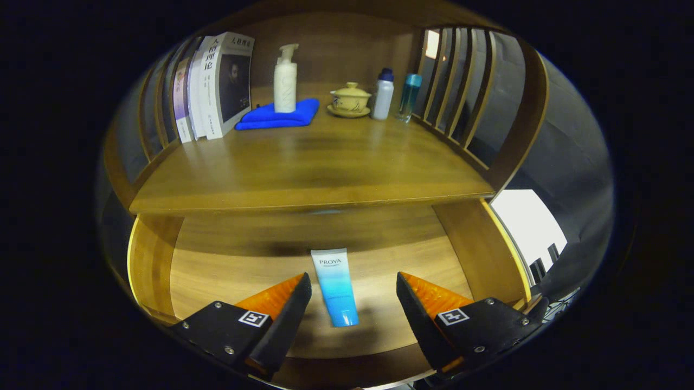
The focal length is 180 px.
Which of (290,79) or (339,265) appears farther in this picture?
(290,79)

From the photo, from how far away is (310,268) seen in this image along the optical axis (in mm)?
206

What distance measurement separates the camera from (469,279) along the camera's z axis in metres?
0.205

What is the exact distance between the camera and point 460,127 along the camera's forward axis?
0.246 m

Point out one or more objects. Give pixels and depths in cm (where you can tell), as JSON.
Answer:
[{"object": "teal cap", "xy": [413, 79], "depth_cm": 26.0}, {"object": "pulled-open drawer", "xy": [152, 265]}, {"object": "dark cap", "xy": [387, 75], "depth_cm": 23.9}, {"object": "yellowish lidded cup", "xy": [350, 98], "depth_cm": 26.8}, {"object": "counter", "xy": [303, 168], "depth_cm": 17.8}, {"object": "white pump bottle", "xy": [285, 78], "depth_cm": 22.1}]

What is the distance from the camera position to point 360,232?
0.834 feet

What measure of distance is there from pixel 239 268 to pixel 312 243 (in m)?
0.112

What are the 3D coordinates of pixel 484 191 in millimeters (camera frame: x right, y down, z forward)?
(174, -16, 183)

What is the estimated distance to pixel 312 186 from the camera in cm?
15.8

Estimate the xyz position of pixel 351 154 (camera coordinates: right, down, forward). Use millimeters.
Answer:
(0, -66, 207)

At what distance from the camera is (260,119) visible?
24.5cm

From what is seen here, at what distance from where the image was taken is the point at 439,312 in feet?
0.239

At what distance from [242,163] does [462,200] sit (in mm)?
259

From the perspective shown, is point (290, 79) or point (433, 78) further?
point (433, 78)

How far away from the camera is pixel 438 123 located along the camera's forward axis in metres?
0.294

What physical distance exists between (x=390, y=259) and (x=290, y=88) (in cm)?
36.7

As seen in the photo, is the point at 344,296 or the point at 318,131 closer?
the point at 344,296

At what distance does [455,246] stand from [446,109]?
11.54 inches
